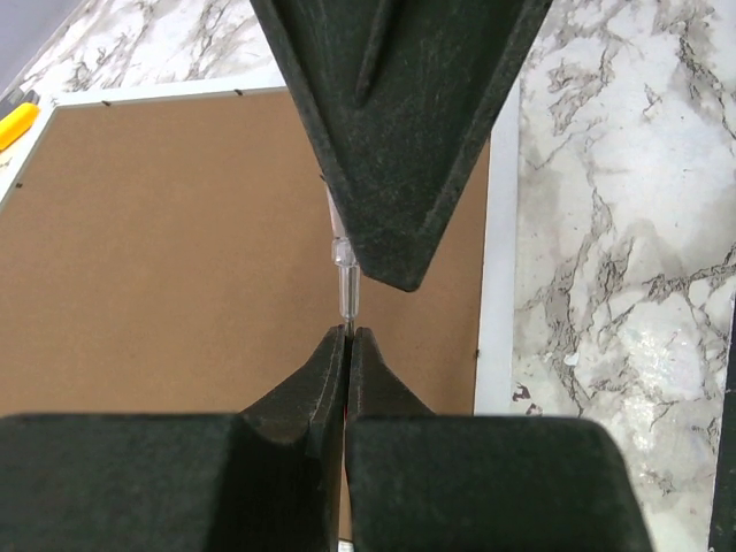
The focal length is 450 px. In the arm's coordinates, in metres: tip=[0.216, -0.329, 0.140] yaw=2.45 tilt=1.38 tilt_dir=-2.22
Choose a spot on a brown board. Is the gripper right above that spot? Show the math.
Brown board: at (169, 273)
Where the gripper would land: (409, 415)
Error right in the image ≈ -0.162 m
Error up in the image ≈ 0.103 m
Image right, in the arm's axes = (cos(yaw), sin(yaw)) = (cos(2.45), sin(2.45)) = (-0.770, 0.638)
Image up, in the arm's axes = (-sin(yaw), cos(yaw)) = (-0.638, -0.770)
Move = error right · image right + error up · image up = -0.162 · (-0.770, 0.638) + 0.103 · (-0.638, -0.770) = (0.059, -0.183) m
New position = tip + move = (0.216, -0.329) + (0.059, -0.183) = (0.275, -0.512) m
Length of the move = √(0.059² + (-0.183)²) = 0.192 m
Lined up (within 0.02 m)? 0.192 ≥ 0.02, so no
